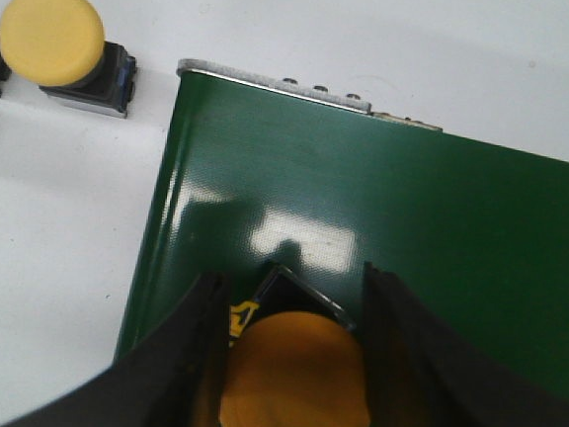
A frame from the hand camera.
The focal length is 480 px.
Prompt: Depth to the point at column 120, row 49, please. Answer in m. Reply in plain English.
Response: The z-distance from the camera to the point at column 120, row 49 is 0.223m.

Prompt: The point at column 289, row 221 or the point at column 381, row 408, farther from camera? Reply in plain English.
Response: From the camera's viewpoint, the farther of the point at column 289, row 221 and the point at column 381, row 408 is the point at column 289, row 221.

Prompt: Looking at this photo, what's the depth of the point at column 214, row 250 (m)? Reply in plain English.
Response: Seen from the camera, the point at column 214, row 250 lies at a depth of 0.193m.

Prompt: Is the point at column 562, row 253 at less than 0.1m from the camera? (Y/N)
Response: N

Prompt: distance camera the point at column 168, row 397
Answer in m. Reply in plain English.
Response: Measured from the camera, the point at column 168, row 397 is 0.071m away.

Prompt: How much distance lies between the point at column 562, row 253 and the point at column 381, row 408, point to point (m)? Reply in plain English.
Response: The Euclidean distance from the point at column 562, row 253 to the point at column 381, row 408 measures 0.145m.

